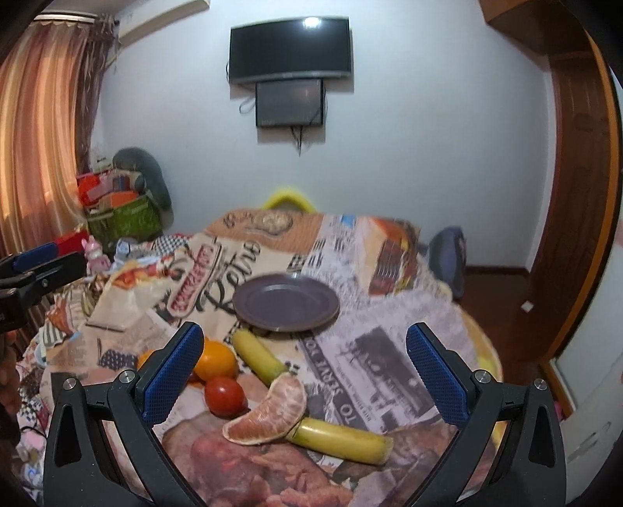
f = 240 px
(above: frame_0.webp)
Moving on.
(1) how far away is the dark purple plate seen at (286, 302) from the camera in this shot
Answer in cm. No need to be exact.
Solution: 44 cm
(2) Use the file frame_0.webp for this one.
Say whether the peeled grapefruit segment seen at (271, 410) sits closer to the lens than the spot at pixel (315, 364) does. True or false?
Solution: true
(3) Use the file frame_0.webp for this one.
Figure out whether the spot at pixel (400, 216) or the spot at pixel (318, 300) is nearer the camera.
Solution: the spot at pixel (318, 300)
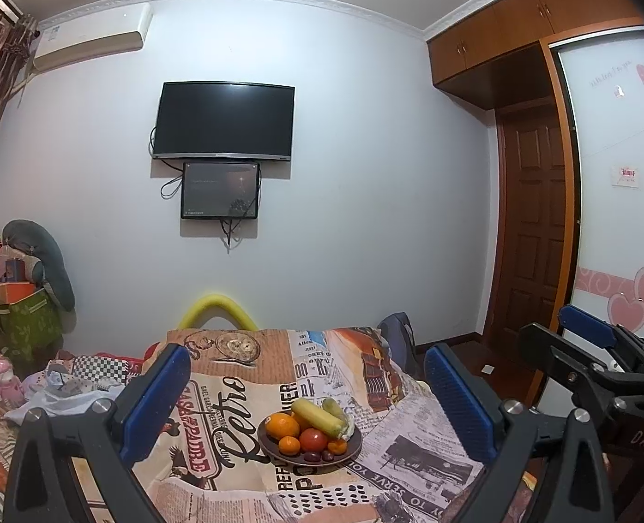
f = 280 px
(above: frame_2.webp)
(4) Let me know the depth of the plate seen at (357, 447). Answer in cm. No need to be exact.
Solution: 42 cm
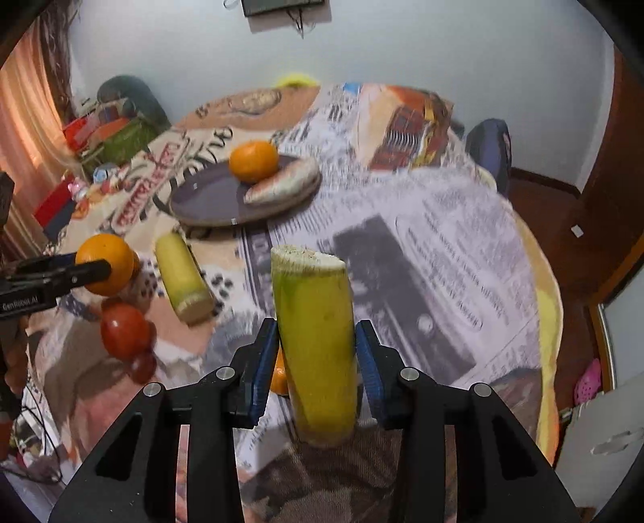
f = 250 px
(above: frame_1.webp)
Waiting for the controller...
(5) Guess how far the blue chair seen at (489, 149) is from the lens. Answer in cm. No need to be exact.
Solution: 91 cm
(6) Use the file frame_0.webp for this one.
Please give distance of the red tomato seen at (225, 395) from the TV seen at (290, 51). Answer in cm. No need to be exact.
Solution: 153 cm
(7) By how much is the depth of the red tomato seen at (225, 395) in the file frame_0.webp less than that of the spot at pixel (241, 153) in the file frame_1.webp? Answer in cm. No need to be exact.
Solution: 6 cm
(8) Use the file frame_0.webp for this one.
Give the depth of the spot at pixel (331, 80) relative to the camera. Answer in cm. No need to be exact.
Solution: 112 cm
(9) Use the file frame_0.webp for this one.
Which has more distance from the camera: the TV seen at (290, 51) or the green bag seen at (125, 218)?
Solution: the green bag
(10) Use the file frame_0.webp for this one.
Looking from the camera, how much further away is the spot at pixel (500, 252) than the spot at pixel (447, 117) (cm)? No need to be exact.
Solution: 36 cm
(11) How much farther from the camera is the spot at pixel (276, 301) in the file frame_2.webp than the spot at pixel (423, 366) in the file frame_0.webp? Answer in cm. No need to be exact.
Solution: 147 cm
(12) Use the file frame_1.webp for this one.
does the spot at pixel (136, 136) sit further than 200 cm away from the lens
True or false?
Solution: false
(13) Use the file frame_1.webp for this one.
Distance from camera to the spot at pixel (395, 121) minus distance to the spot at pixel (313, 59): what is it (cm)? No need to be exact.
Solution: -57 cm
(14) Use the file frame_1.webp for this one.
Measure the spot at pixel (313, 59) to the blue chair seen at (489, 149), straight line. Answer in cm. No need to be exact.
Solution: 99 cm
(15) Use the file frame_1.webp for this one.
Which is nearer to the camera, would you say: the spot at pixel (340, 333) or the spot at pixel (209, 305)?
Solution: the spot at pixel (340, 333)
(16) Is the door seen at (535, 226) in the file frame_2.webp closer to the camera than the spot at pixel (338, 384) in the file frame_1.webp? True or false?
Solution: false
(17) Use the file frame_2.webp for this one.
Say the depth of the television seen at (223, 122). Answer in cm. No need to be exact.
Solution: 125 cm
